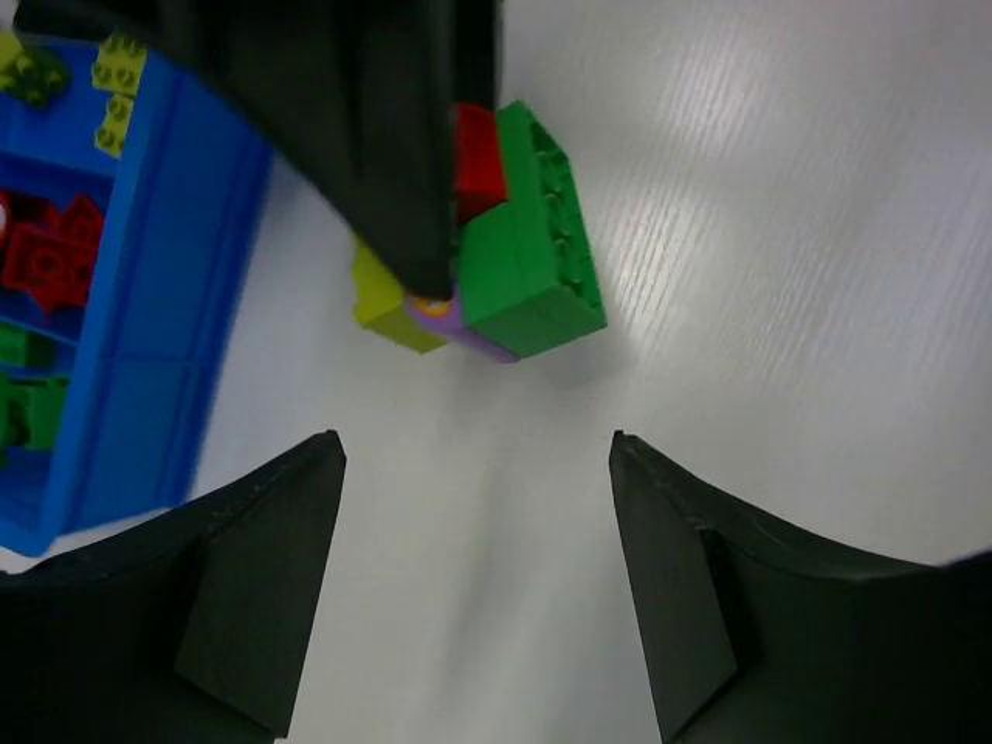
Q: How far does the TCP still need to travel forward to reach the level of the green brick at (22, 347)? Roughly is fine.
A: 15 cm along the approach axis.
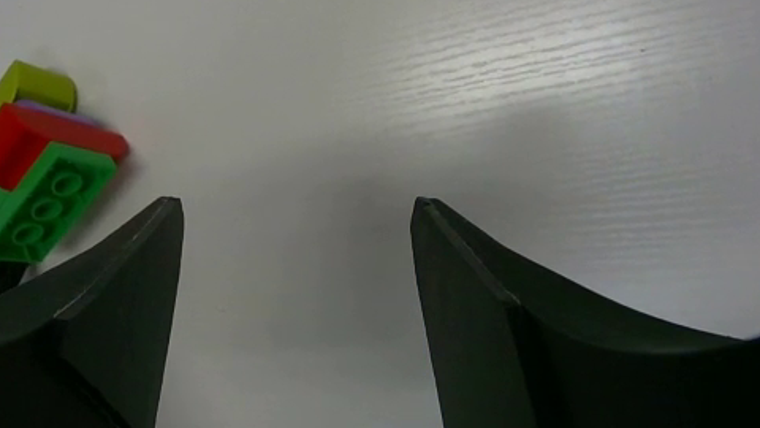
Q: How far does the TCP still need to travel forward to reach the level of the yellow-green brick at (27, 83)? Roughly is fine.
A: 12 cm along the approach axis.
